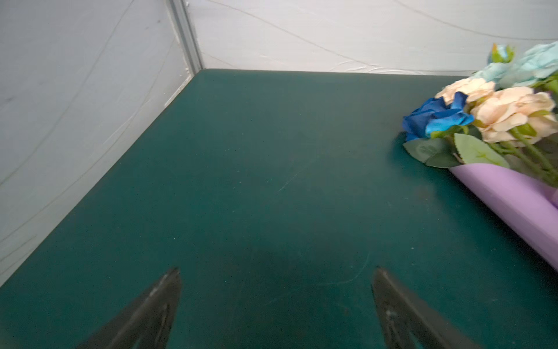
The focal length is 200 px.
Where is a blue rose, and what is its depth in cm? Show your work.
Location: (434, 117)
Endpoints: (430, 98), (441, 130)
Size in the image = √((441 − 430)² + (130 − 98)²) = 34 px
True size ≈ 4.2 cm
Distance from the camera = focal length × true size / size in the image = 200 × 4.2 / 34 = 24.7 cm
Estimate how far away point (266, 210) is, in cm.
22.2
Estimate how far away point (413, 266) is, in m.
0.177
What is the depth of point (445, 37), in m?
0.364
